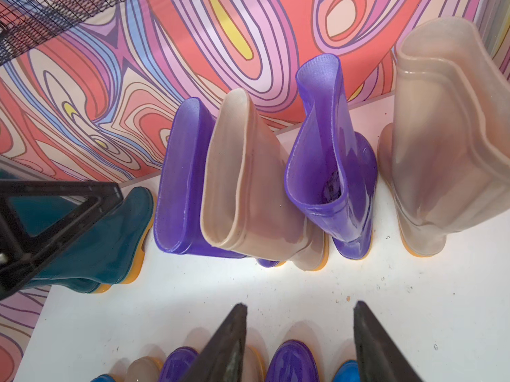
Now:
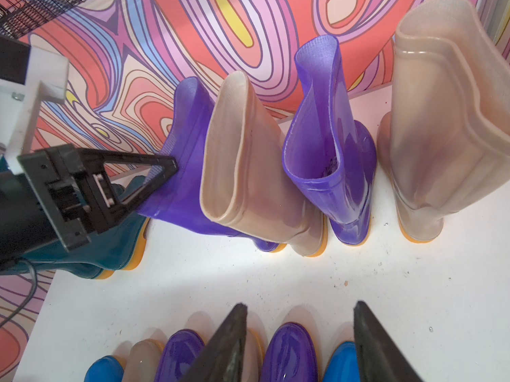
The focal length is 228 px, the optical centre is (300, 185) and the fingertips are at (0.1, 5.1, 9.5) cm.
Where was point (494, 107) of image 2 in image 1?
[499, 132]
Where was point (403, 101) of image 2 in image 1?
[405, 119]
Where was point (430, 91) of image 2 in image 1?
[433, 110]
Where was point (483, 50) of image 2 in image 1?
[487, 73]
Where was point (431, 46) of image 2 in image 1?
[433, 67]
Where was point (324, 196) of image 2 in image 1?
[327, 220]
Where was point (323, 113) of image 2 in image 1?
[325, 132]
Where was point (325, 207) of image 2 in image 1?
[328, 228]
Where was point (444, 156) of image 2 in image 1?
[449, 176]
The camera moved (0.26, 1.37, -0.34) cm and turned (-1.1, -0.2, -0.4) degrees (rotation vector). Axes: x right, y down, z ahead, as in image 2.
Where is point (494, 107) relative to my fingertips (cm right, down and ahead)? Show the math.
Same point in image 1: (499, 132)
Lens distortion: small, but non-square pixels can throw off triangulation
Depth by eye ≈ 15.5 cm
Right of the camera ≈ 13.2 cm
Down from the camera ≈ -5.0 cm
Offset = (right, down, depth) - fingertips = (13.2, -5.0, 15.5) - (0.1, 5.1, 9.5) = (13.1, -10.1, 6.0) cm
If I closed now, would that point be between the fingertips? no
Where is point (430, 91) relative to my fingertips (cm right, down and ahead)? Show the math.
Same point in image 1: (433, 110)
Lens distortion: small, but non-square pixels can throw off triangulation
Depth by eye ≈ 21.1 cm
Right of the camera ≈ 12.0 cm
Down from the camera ≈ -8.2 cm
Offset = (right, down, depth) - fingertips = (12.0, -8.2, 21.1) - (0.1, 5.1, 9.5) = (11.9, -13.3, 11.6) cm
If I closed now, would that point be between the fingertips? no
